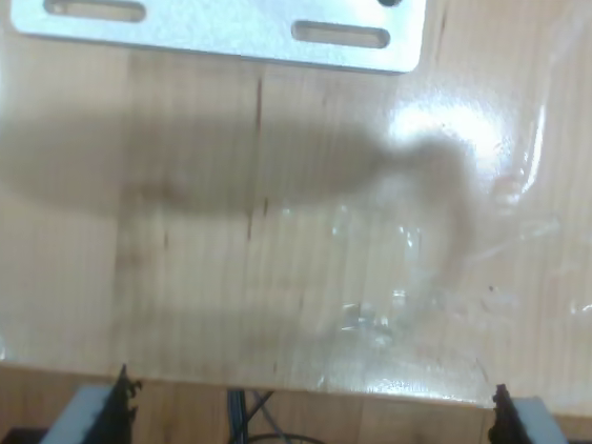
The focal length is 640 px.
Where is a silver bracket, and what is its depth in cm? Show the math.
Location: (223, 31)
Edge pixels: (15, 30), (423, 30)
Apparent size = 423 - 15 = 408 px
Physical size ~ 13.0 cm
Depth = focal length * physical size / apparent size = 640 * 13.0 / 408 = 20.4 cm
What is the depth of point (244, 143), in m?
0.22
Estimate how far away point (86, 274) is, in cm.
22.1
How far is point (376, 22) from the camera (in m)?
0.21
